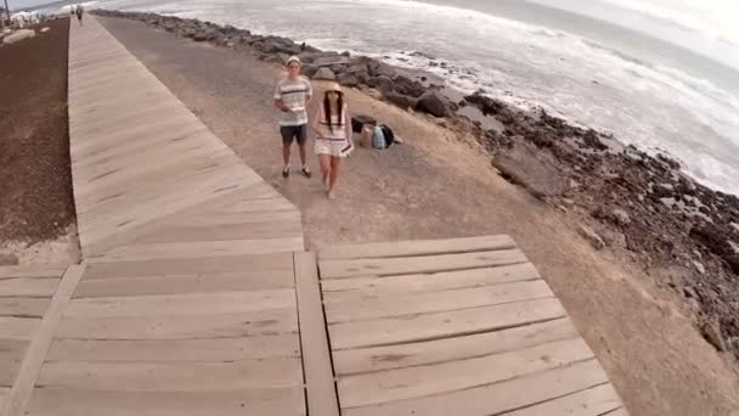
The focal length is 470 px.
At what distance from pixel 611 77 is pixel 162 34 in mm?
25391

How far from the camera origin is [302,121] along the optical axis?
7.45 metres

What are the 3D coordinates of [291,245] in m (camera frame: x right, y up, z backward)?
(-0.89, -0.42, -5.30)

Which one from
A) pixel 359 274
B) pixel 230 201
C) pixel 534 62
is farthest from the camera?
pixel 534 62

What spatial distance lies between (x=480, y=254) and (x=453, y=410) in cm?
232

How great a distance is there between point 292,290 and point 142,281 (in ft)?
4.75

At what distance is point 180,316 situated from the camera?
4.11m

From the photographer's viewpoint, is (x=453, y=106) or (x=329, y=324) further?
(x=453, y=106)

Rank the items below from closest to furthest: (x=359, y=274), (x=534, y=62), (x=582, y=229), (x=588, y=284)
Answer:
(x=359, y=274), (x=588, y=284), (x=582, y=229), (x=534, y=62)

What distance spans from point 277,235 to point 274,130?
19.6 feet

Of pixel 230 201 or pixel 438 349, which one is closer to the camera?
pixel 438 349

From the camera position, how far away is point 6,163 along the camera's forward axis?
370 inches

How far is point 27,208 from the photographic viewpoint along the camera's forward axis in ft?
25.0

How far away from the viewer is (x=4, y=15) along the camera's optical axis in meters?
51.6

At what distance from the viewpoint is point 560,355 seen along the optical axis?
166 inches

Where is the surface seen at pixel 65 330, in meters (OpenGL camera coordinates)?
(-2.56, -1.03, -3.92)

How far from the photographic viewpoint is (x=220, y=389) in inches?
137

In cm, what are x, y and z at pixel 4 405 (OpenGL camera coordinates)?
(-257, -139, -327)

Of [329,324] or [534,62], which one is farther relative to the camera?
[534,62]

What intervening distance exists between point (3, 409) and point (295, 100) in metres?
5.13

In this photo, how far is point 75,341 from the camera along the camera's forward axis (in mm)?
3816

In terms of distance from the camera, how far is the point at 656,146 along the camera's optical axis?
734 inches

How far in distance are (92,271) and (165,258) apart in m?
0.67
